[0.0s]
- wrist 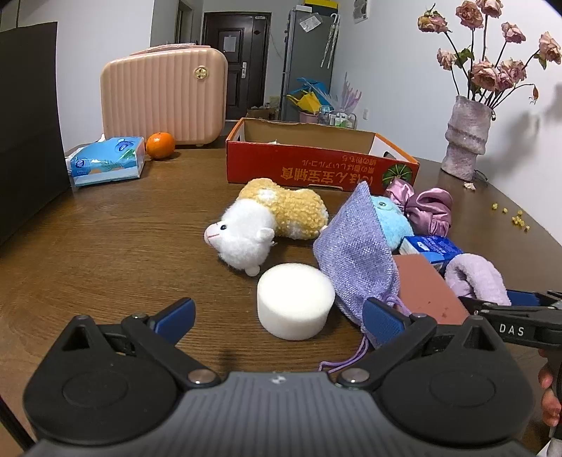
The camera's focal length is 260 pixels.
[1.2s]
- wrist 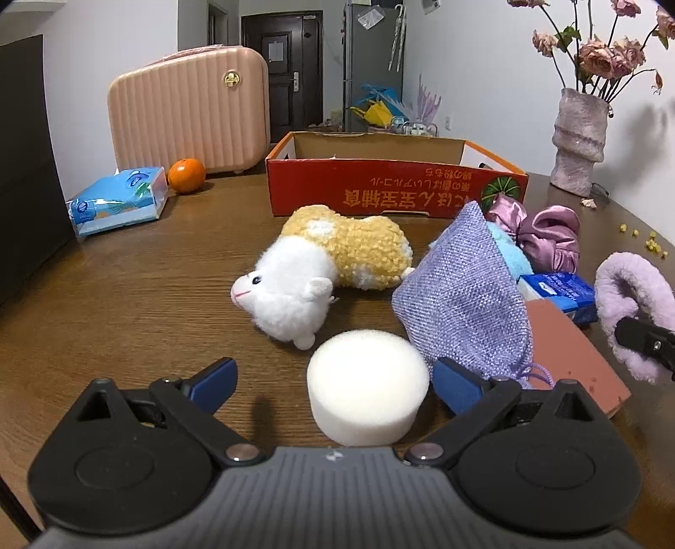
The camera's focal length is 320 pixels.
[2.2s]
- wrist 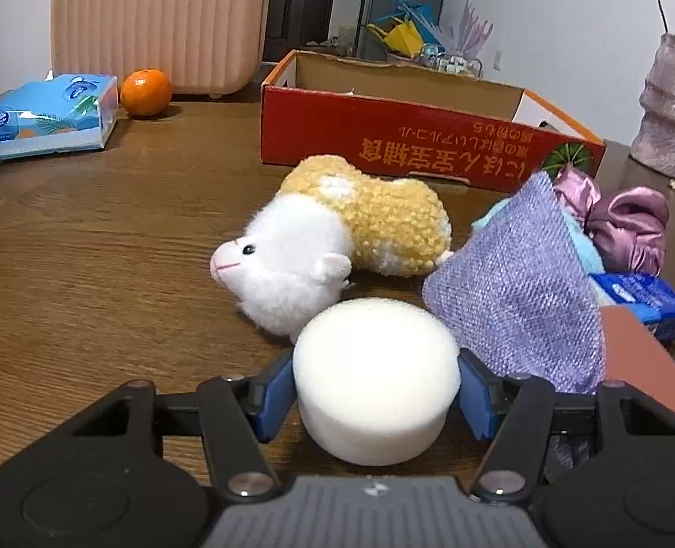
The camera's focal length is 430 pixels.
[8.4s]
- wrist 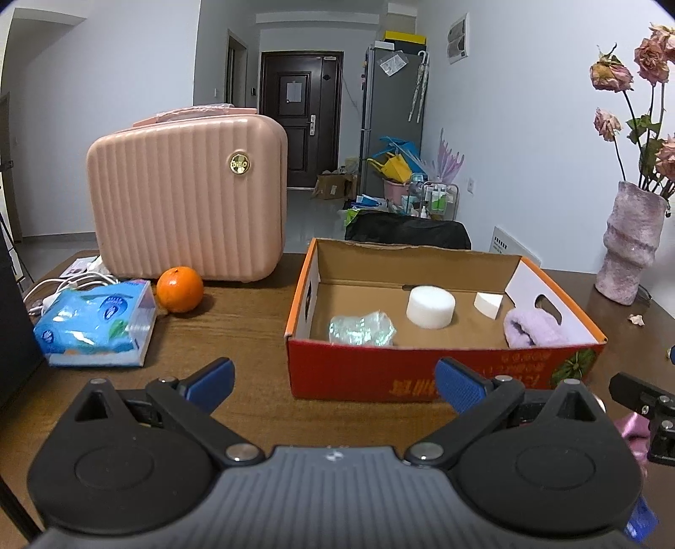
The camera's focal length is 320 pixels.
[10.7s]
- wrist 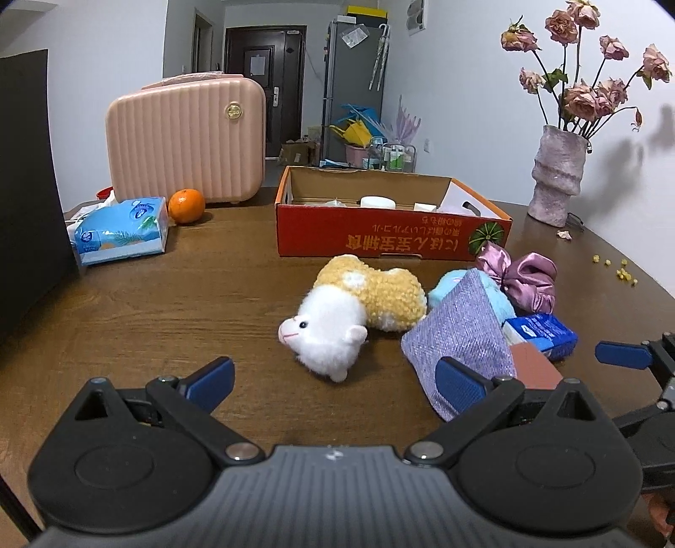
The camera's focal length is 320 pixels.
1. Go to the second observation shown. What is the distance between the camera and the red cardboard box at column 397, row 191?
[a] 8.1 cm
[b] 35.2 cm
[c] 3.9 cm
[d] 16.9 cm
[b]
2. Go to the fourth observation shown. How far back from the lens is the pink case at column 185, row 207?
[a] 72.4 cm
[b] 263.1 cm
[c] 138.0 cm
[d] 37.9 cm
[d]
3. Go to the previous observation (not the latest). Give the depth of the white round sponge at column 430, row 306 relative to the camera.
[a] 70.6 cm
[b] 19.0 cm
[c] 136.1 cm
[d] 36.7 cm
[d]
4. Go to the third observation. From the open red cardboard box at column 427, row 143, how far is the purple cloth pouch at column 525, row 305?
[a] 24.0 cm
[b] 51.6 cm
[a]
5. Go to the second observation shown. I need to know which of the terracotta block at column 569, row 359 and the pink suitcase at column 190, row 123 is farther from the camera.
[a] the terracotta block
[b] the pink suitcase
[b]
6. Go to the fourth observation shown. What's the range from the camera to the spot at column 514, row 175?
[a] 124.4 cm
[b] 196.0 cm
[a]
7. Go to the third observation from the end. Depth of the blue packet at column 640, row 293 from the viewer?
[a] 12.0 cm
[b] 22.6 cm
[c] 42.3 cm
[b]
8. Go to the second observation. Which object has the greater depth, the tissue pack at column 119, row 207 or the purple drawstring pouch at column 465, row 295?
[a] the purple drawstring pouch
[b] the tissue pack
[b]
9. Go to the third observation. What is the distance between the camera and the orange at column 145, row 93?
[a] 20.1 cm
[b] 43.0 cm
[b]
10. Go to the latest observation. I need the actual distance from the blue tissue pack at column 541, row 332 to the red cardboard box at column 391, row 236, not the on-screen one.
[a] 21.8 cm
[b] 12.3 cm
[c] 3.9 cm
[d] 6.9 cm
[a]
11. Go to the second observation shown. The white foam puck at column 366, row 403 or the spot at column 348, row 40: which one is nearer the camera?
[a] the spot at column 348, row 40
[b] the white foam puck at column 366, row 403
[b]
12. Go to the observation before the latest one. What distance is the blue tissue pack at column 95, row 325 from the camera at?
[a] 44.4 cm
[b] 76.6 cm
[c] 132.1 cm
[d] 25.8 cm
[d]
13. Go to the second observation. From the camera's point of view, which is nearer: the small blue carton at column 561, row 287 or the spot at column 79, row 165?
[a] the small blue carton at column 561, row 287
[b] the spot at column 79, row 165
[a]
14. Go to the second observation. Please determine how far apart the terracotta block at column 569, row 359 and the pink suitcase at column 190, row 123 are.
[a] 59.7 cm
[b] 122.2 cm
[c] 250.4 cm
[a]
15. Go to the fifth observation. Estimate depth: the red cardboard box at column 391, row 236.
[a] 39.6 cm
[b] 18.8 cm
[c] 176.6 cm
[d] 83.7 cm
[a]
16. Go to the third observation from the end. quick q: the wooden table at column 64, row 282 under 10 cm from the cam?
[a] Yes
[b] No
[b]
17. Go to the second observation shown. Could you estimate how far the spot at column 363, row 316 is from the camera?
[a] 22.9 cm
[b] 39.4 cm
[a]
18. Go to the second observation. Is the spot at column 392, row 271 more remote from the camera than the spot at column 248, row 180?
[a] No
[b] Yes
[a]
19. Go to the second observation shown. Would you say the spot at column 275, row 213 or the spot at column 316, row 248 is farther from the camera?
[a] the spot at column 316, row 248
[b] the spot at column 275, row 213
[b]
